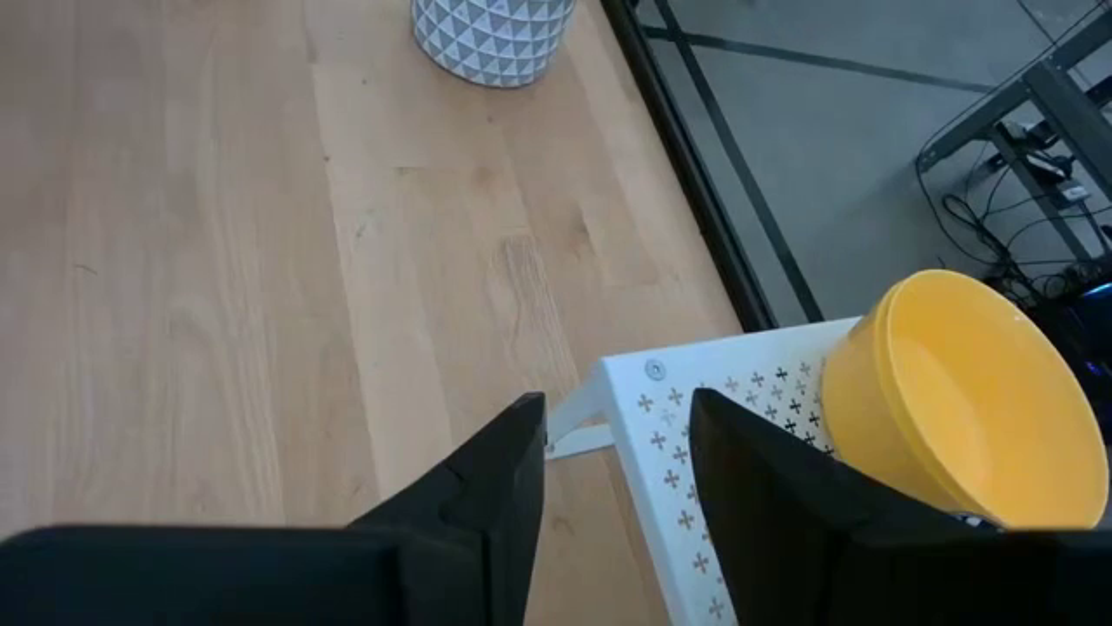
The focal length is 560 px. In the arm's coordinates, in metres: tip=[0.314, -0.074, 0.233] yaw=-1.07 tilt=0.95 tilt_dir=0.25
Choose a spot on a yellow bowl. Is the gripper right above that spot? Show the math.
Yellow bowl: pixel (956, 406)
Going straight down, the gripper lands at: (434, 567)
Error right in the picture ≈ 0.237 m
Error up in the picture ≈ 0.069 m
Picture right, in the arm's axes = (cos(yaw), sin(yaw)) = (cos(-1.07), sin(-1.07)) = (0.480, -0.877)
Picture up, in the arm's axes = (-sin(yaw), cos(yaw)) = (0.877, 0.480)
Move = error right × picture right + error up × picture up = 0.237 × (0.480, -0.877) + 0.069 × (0.877, 0.480) = (0.174, -0.175) m
Goal = tip + move = (0.314, -0.074) + (0.174, -0.175) = (0.488, -0.249) m
Distance to move = √(0.174² + (-0.175)²) = 0.247 m
Lined up (within 0.02 m)? 0.247 ≥ 0.02, so no
